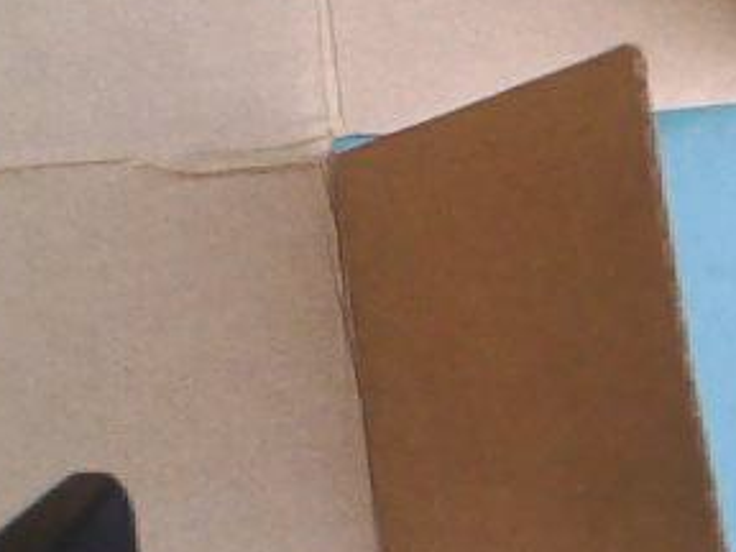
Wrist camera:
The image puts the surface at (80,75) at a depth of 20.5 centimetres.
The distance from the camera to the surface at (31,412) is 20.6 centimetres.
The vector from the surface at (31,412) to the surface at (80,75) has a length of 5.4 centimetres.
